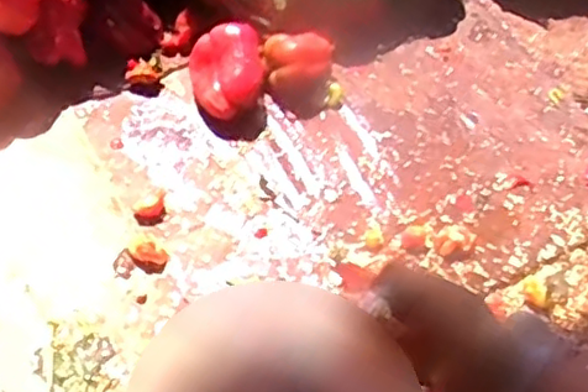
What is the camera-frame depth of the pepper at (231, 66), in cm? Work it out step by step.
Edge pixels: (228, 22), (228, 124)
Actual size across the line of sight ≈ 13.5 cm
Apparent size = 124 − 22 = 102 px
Focal length ≈ 760 px
Distance from the camera = focal length × actual size / apparent size = 760 × 13.5 / 102 = 100.6 cm
